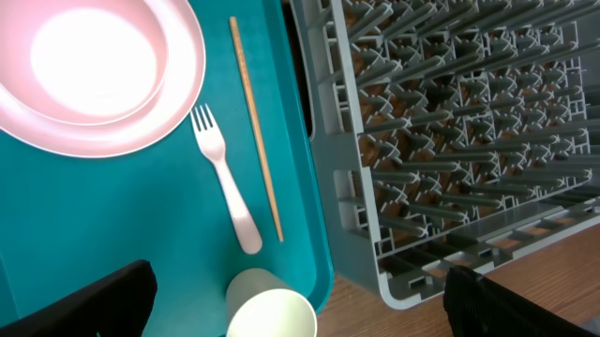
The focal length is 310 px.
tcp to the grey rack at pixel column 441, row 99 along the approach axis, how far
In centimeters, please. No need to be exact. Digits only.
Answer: 32
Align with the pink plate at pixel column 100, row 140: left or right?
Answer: left
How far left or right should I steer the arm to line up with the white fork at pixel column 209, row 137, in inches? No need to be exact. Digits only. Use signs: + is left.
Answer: 4
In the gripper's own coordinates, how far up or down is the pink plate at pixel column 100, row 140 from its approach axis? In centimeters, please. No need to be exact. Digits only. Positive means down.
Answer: 2
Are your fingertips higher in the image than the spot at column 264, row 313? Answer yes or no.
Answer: Yes.
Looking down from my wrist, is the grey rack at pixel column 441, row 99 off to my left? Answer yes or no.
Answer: No.
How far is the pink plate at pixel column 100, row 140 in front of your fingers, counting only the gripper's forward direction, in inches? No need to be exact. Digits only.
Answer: 7
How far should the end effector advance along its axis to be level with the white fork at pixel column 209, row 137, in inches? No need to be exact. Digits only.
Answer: 8
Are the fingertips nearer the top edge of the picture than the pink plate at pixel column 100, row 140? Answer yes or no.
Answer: No.
